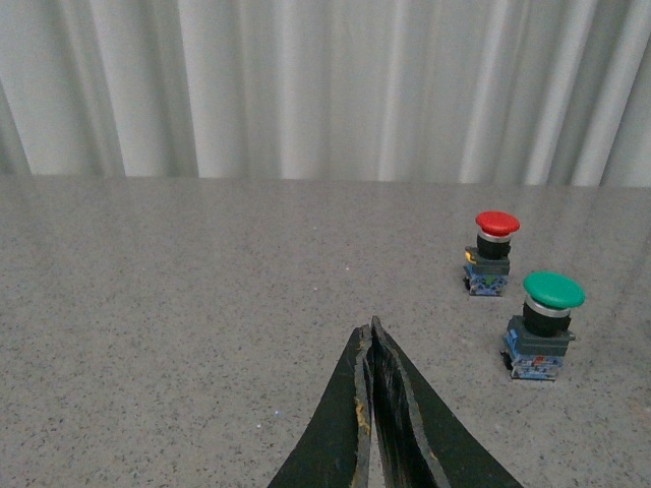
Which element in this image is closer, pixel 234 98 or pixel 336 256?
pixel 336 256

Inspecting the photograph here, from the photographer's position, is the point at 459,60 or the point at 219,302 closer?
the point at 219,302

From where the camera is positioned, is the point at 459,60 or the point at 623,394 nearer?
the point at 623,394

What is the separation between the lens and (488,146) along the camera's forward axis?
0.663 metres

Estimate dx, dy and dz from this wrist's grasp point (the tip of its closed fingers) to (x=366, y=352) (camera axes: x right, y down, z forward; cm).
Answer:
(0.0, 0.0, -1.6)

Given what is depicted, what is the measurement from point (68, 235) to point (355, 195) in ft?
1.309

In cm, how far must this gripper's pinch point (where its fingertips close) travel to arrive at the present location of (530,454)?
20.9

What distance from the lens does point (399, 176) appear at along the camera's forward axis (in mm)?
690

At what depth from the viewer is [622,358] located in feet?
1.038

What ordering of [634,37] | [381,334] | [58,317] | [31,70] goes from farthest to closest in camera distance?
[31,70] → [634,37] → [58,317] → [381,334]

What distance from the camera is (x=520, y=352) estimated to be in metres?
0.281

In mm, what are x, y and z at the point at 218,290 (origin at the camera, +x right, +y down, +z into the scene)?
(-105, 39, 398)

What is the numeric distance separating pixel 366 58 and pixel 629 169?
1.569ft

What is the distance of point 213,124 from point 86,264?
32.1 cm

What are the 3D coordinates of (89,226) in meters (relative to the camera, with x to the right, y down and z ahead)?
(-0.311, -0.031, 0.532)

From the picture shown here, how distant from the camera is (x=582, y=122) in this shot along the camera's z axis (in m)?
0.653

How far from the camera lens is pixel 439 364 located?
1.016 feet

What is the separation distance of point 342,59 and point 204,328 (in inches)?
18.86

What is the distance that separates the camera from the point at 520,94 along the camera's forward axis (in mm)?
635

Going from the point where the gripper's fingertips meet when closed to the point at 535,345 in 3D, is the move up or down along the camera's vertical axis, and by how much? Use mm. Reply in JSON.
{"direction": "down", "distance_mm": 44}

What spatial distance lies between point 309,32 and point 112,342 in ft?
1.660

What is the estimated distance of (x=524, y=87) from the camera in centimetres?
63.1

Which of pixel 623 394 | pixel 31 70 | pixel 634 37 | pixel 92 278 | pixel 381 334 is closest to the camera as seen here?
pixel 381 334

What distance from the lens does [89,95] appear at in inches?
26.61

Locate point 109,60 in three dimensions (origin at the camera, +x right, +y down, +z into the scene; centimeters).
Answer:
(-32.6, -28.6, 60.7)

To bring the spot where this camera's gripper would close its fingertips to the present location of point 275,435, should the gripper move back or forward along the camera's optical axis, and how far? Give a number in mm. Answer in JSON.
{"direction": "forward", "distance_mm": 152}

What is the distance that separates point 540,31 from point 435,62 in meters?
0.153
